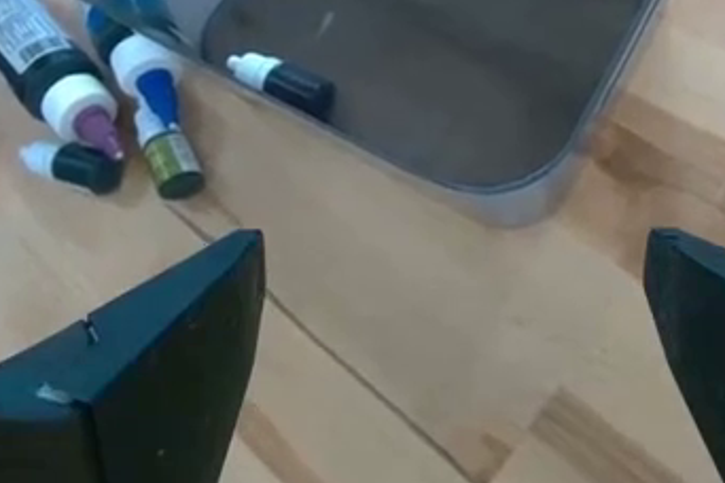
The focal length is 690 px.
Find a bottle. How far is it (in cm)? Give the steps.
Location: (49, 70)
Opposite edges: (16, 92), (72, 44)
Apparent size = sqrt((72 - 16)**2 + (92 - 44)**2) = 74 px
True size ~ 3.1 cm
Distance = focal length * true size / apparent size = 690 * 3.1 / 74 = 28.9 cm
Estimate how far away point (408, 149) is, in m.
0.271
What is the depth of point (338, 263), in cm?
26.6
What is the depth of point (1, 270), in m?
0.302
